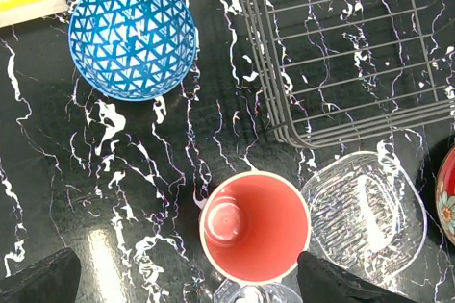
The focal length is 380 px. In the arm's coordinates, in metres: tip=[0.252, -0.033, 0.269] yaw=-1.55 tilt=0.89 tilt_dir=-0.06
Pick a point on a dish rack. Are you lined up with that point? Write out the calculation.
Dish rack: pixel (365, 55)
Where the gripper would land if it went straight down: (167, 229)
Gap right in the picture ≈ 0.225 m
Gap up in the picture ≈ 0.202 m
Picture right, in the arm's axes = (cos(yaw), sin(yaw)) = (cos(-1.55), sin(-1.55)) = (0.021, -1.000)
Picture up, in the arm's axes = (-sin(yaw), cos(yaw)) = (1.000, 0.021)
Move = gap right × picture right + gap up × picture up = 0.225 × (0.021, -1.000) + 0.202 × (1.000, 0.021) = (0.207, -0.221) m
Target = tip + move = (0.252, -0.033) + (0.207, -0.221) = (0.459, -0.254) m
Distance to move = √(0.207² + (-0.221)²) = 0.303 m
Lined up (within 0.02 m)? 0.303 ≥ 0.02, so no
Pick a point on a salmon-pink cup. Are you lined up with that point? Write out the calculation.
Salmon-pink cup: pixel (254, 218)
Where the gripper would land if it went straight down: (167, 229)
Gap right in the picture ≈ 0.090 m
Gap up in the picture ≈ 0.012 m
Picture right, in the arm's axes = (cos(yaw), sin(yaw)) = (cos(-1.55), sin(-1.55)) = (0.021, -1.000)
Picture up, in the arm's axes = (-sin(yaw), cos(yaw)) = (1.000, 0.021)
Move = gap right × picture right + gap up × picture up = 0.090 × (0.021, -1.000) + 0.012 × (1.000, 0.021) = (0.014, -0.090) m
Target = tip + move = (0.252, -0.033) + (0.014, -0.090) = (0.266, -0.123) m
Distance to move = √(0.014² + (-0.090)²) = 0.091 m
Lined up (within 0.02 m)? 0.091 ≥ 0.02, so no
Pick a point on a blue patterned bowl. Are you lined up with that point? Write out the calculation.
Blue patterned bowl: pixel (132, 28)
Where the gripper would land if it went straight down: (167, 229)
Gap right in the picture ≈ -0.041 m
Gap up in the picture ≈ 0.210 m
Picture right, in the arm's axes = (cos(yaw), sin(yaw)) = (cos(-1.55), sin(-1.55)) = (0.021, -1.000)
Picture up, in the arm's axes = (-sin(yaw), cos(yaw)) = (1.000, 0.021)
Move = gap right × picture right + gap up × picture up = -0.041 × (0.021, -1.000) + 0.210 × (1.000, 0.021) = (0.209, 0.045) m
Target = tip + move = (0.252, -0.033) + (0.209, 0.045) = (0.461, 0.012) m
Distance to move = √(0.209² + 0.045²) = 0.214 m
Lined up (within 0.02 m)? 0.214 ≥ 0.02, so no
